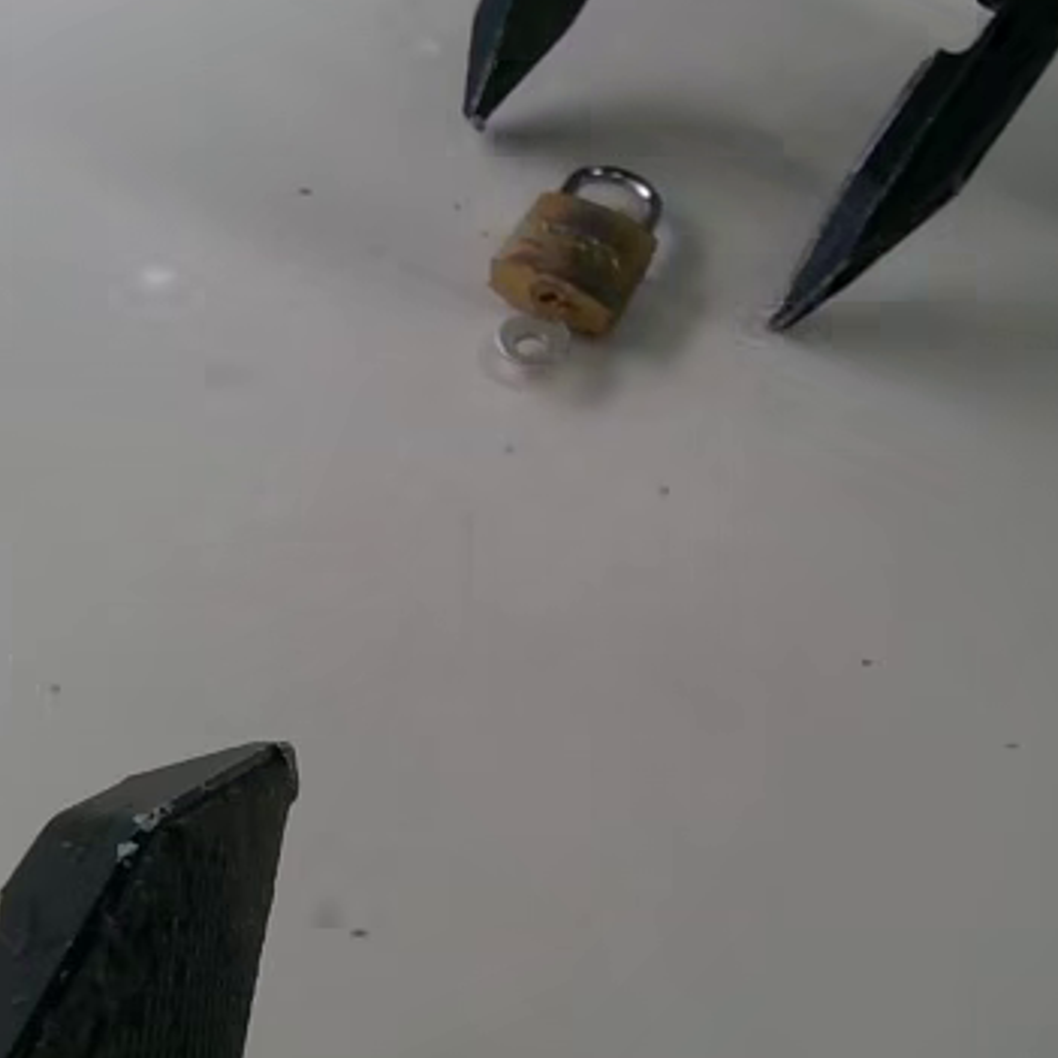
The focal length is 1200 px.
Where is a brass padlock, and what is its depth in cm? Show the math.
Pixel: (574, 263)
Opposite edges: (529, 213), (640, 280)
Span in pixels = √((640 - 529)² + (280 - 213)²) = 130 px
True span ≈ 2.3 cm
Distance = focal length · true span / span in pixels = 1200 · 2.3 / 130 = 21.2 cm
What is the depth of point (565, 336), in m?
0.213
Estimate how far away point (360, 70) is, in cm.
24.1
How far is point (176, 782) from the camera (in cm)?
8.5
